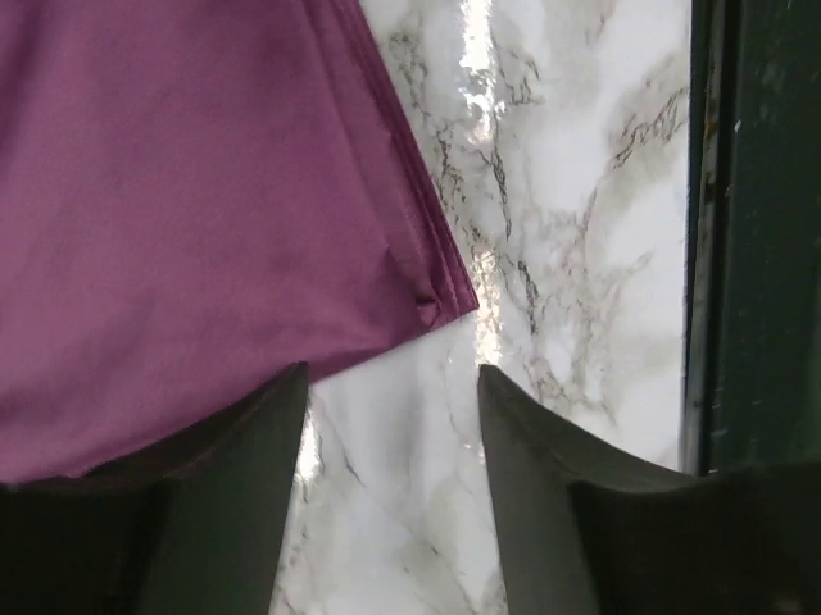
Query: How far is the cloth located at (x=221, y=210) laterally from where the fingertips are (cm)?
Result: 6.4 to the left
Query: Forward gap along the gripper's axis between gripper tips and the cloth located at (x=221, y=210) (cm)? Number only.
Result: 6.6
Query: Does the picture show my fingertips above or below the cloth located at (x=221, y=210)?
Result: below
